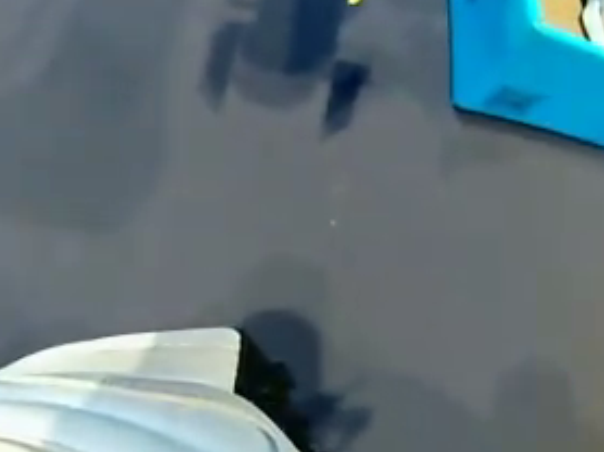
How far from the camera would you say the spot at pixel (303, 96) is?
14.7 inches
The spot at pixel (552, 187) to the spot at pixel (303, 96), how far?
9.2 inches
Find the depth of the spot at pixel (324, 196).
14.1 inches
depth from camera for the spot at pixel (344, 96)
14.7 inches
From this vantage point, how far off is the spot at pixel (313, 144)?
14.4 inches
